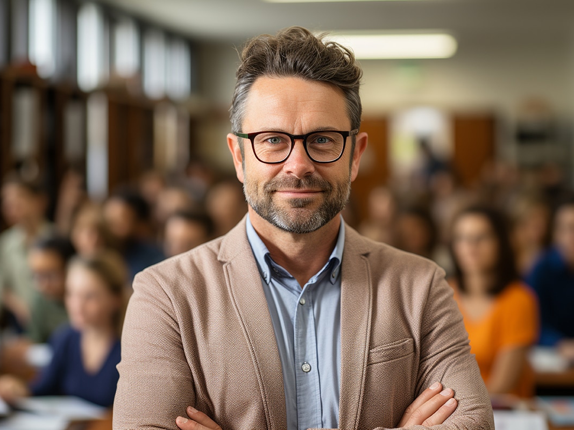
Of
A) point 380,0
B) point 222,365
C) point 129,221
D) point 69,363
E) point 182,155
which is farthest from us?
point 182,155

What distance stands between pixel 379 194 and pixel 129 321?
4.89 meters

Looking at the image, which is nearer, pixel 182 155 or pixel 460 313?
pixel 460 313

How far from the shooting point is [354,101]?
4.73 feet

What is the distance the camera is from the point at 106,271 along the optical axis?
2.90m

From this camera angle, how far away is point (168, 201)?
17.1ft

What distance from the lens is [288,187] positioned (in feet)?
4.44

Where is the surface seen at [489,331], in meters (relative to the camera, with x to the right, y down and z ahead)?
(0.83, 0.48, 2.80)

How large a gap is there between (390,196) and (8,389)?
372 cm

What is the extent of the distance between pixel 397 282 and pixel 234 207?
11.9 ft

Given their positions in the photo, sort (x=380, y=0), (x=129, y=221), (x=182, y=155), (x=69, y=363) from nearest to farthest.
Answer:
1. (x=69, y=363)
2. (x=129, y=221)
3. (x=380, y=0)
4. (x=182, y=155)

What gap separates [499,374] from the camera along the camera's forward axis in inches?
108

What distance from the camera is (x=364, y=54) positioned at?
12467 millimetres

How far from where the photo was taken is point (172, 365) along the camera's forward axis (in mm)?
1339

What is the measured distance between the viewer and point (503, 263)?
289cm

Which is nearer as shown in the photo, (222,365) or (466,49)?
(222,365)

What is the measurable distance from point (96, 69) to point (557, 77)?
8826mm

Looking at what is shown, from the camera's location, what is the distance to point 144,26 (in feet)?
36.1

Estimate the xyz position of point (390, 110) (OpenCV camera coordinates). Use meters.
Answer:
(2.08, -2.09, 13.70)

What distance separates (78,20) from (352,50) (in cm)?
836

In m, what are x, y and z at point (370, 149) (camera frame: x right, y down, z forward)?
(1.68, -1.32, 13.71)

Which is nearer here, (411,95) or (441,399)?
(441,399)

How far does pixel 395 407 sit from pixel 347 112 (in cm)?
62
